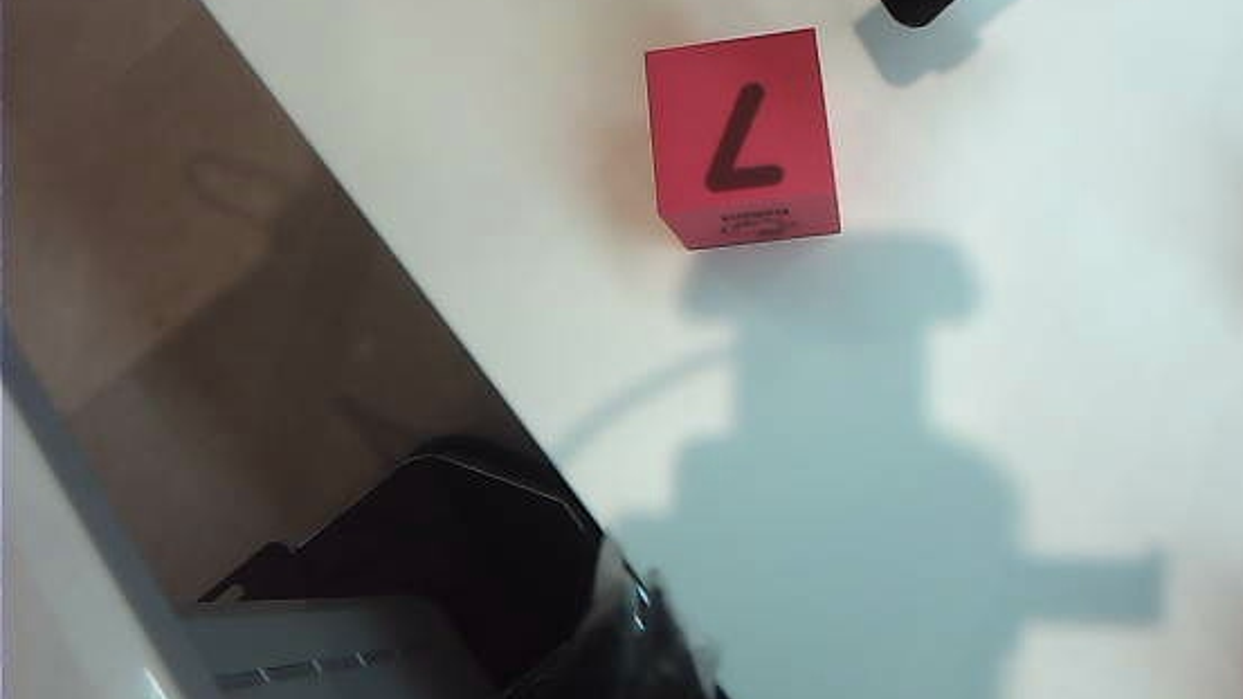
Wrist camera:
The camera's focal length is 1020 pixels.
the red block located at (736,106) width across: 2.0 inches
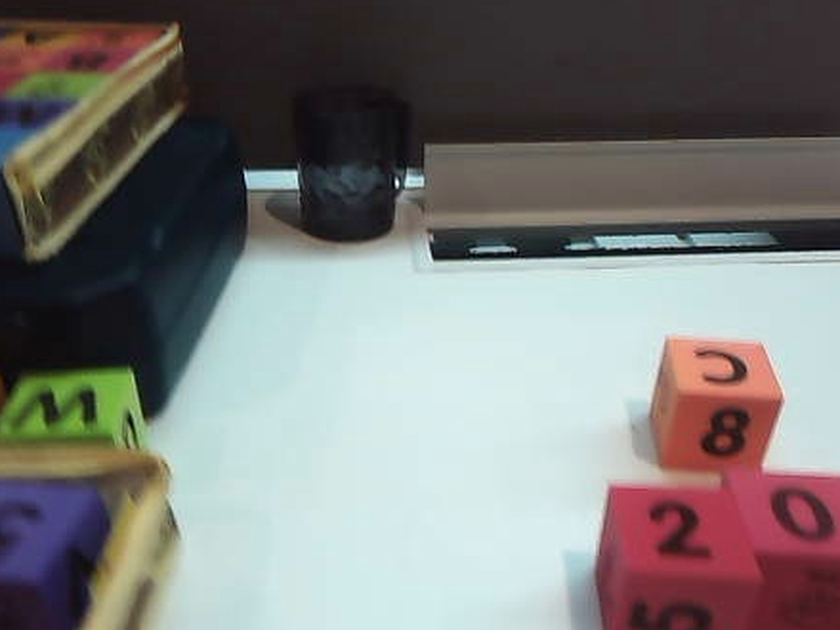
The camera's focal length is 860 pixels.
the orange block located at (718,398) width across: 2.5 inches
